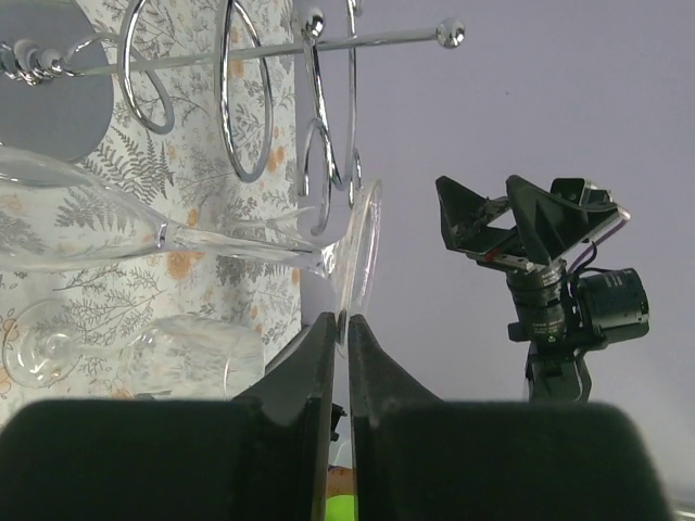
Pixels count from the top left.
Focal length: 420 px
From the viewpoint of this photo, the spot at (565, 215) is 15in away.
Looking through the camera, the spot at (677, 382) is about 31in away.
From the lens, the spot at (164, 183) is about 18in away.
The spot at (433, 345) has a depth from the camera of 35in.
